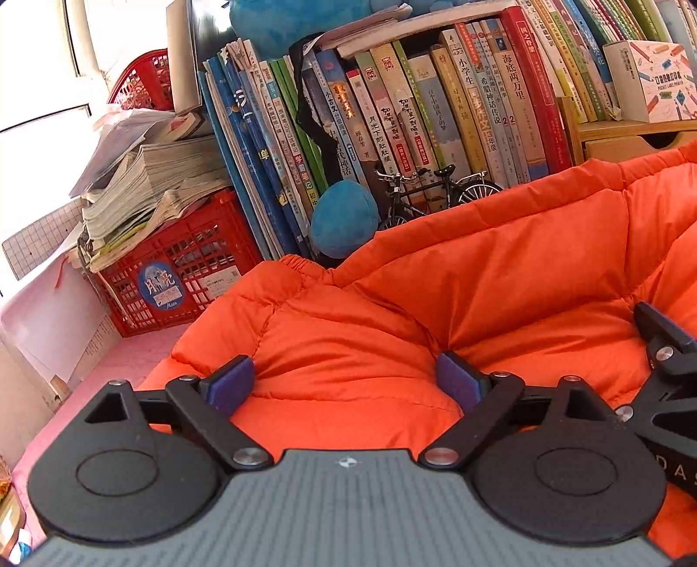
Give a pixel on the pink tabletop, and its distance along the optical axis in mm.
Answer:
(131, 362), 382 mm

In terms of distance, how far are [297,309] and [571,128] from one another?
0.316m

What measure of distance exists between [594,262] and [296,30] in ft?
1.150

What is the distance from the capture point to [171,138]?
1.036ft

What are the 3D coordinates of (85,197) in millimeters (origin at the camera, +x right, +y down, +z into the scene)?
(-405, -132, 368)

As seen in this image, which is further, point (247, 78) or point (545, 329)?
point (247, 78)

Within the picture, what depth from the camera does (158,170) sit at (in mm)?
287

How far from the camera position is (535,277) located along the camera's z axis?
0.129 m

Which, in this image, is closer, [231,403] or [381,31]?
[231,403]

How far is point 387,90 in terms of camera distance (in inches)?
11.88

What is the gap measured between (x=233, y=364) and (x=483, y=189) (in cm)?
30.6

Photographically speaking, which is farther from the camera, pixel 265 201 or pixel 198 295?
pixel 198 295

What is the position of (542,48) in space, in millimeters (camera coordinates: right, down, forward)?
(231, -278, 258)

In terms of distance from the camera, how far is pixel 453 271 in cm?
15.0

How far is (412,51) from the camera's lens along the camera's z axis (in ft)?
0.944

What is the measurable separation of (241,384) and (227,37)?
0.417 meters

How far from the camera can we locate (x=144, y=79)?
29.9cm

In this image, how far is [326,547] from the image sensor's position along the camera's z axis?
3.9cm
